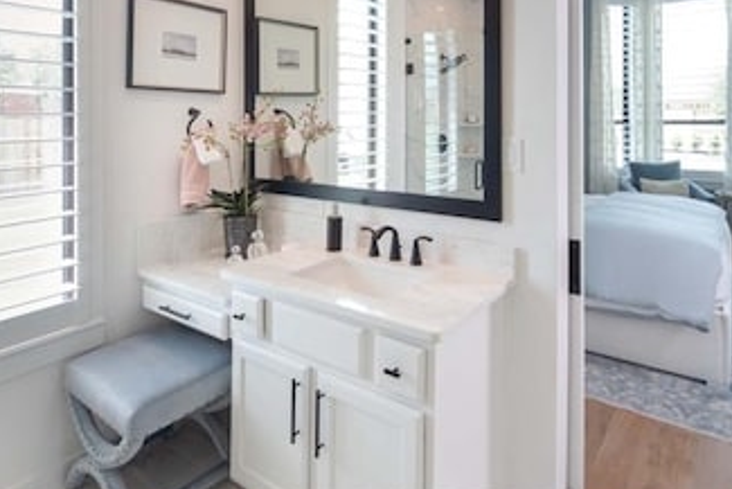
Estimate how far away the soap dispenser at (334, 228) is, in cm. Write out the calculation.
Endpoints: (334, 203), (333, 252)
True span ≈ 19.6 cm
Span in the image = sqrt((334 - 333)^2 + (252 - 203)^2) = 49 px
Focal length ≈ 520 px
Depth = focal length * true span / span in the image = 520 * 19.6 / 49 = 208.0 cm
